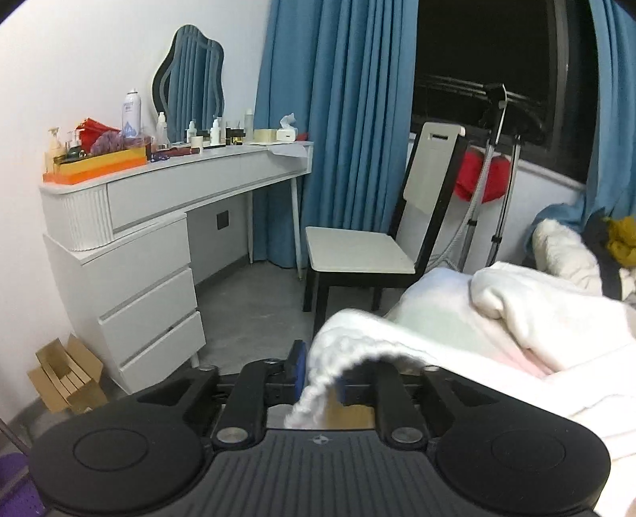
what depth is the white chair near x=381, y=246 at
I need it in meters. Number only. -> 1.26
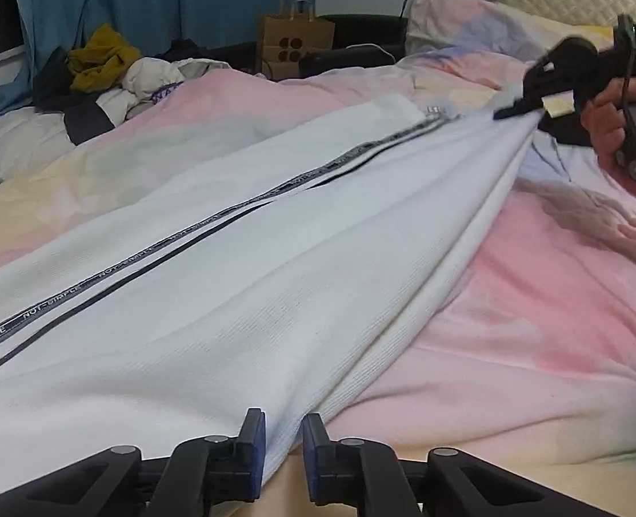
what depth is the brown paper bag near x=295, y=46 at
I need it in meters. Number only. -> 1.71
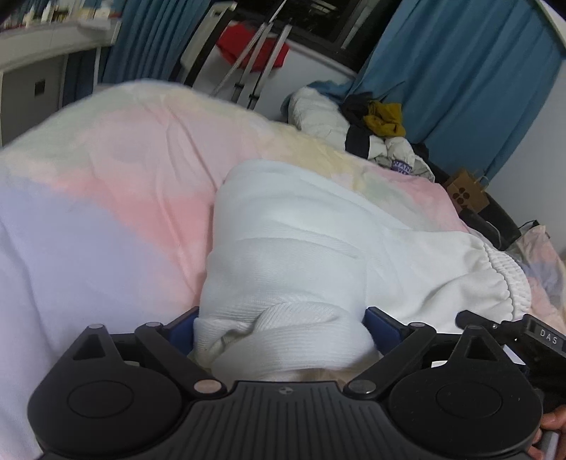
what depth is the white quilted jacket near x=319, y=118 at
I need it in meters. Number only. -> 1.06
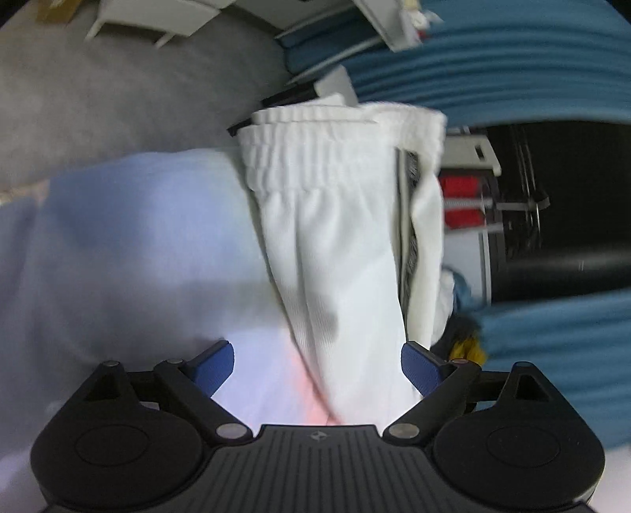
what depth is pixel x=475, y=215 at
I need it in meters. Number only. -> 1.31
